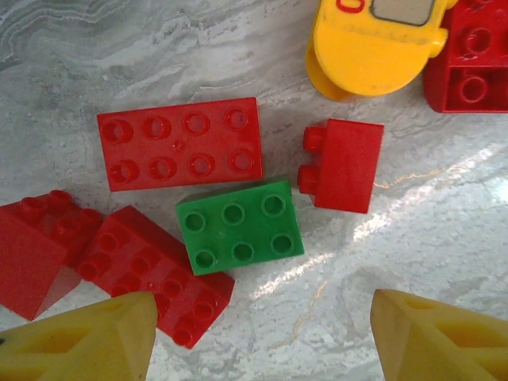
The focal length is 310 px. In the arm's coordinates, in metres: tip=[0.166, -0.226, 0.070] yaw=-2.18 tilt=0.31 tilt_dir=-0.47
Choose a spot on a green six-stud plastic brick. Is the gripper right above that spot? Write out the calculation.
Green six-stud plastic brick: pixel (238, 226)
Going straight down, the gripper lands at: (266, 264)
Error right in the image ≈ -0.011 m
Error up in the image ≈ 0.016 m
Image right, in the arm's axes = (cos(yaw), sin(yaw)) = (cos(-2.18), sin(-2.18)) = (-0.572, -0.820)
Image up, in the arm's axes = (-sin(yaw), cos(yaw)) = (0.820, -0.572)
Move = error right · image right + error up · image up = -0.011 · (-0.572, -0.820) + 0.016 · (0.820, -0.572) = (0.019, 0.000) m
Goal = tip + move = (0.166, -0.226) + (0.019, 0.000) = (0.185, -0.226) m
Length of the move = √(0.019² + 0.000²) = 0.019 m
Lined up (within 0.02 m)? 0.019 < 0.02, so yes
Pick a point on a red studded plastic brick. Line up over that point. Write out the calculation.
Red studded plastic brick: pixel (475, 71)
Going straight down, the gripper lands at: (266, 264)
Error right in the image ≈ 0.077 m
Error up in the image ≈ 0.075 m
Image right, in the arm's axes = (cos(yaw), sin(yaw)) = (cos(-2.18), sin(-2.18)) = (-0.572, -0.820)
Image up, in the arm's axes = (-sin(yaw), cos(yaw)) = (0.820, -0.572)
Move = error right · image right + error up · image up = 0.077 · (-0.572, -0.820) + 0.075 · (0.820, -0.572) = (0.017, -0.106) m
Goal = tip + move = (0.166, -0.226) + (0.017, -0.106) = (0.183, -0.332) m
Length of the move = √(0.017² + (-0.106)²) = 0.107 m
Already lined up (within 0.02 m)? 0.107 ≥ 0.02, so no
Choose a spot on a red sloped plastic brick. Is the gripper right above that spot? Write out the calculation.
Red sloped plastic brick: pixel (32, 258)
Going straight down, the gripper lands at: (266, 264)
Error right in the image ≈ -0.092 m
Error up in the image ≈ 0.005 m
Image right, in the arm's axes = (cos(yaw), sin(yaw)) = (cos(-2.18), sin(-2.18)) = (-0.572, -0.820)
Image up, in the arm's axes = (-sin(yaw), cos(yaw)) = (0.820, -0.572)
Move = error right · image right + error up · image up = -0.092 · (-0.572, -0.820) + 0.005 · (0.820, -0.572) = (0.057, 0.073) m
Goal = tip + move = (0.166, -0.226) + (0.057, 0.073) = (0.223, -0.153) m
Length of the move = √(0.057² + 0.073²) = 0.093 m
Lined up (within 0.02 m)? 0.093 ≥ 0.02, so no
